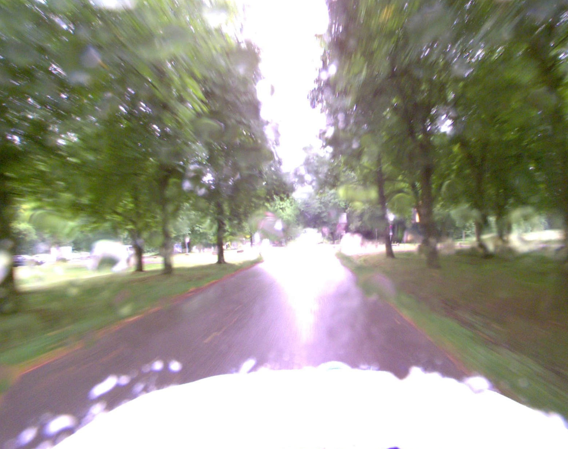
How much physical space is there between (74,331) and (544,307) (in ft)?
30.3

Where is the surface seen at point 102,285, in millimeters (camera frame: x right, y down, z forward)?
(-7733, 2620, 15832)

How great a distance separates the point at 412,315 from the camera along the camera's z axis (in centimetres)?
684

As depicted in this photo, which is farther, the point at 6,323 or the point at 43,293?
the point at 43,293

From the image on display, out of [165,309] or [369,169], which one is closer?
[165,309]

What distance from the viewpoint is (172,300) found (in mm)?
9946

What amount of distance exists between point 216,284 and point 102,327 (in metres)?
5.91

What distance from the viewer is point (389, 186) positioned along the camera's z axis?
1346 inches

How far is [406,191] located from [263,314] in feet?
96.4

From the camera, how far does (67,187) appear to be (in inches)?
641

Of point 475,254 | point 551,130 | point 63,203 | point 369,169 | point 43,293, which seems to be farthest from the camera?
point 369,169

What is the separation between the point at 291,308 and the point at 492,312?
4.58 metres

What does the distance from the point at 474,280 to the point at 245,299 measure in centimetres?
773

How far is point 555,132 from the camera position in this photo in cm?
728

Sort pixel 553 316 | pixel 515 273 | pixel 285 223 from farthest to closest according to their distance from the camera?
pixel 285 223 > pixel 515 273 > pixel 553 316

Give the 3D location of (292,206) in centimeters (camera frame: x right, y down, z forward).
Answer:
(203, -366, 7565)

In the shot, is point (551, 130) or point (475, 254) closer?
point (551, 130)

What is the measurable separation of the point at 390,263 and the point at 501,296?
13.3 m

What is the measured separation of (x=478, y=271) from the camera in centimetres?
1320

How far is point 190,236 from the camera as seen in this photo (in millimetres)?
68489

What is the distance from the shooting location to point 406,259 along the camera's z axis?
76.1ft

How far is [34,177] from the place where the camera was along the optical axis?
31.4 ft

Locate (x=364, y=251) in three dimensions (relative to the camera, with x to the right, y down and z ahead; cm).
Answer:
(828, 274, 3498)
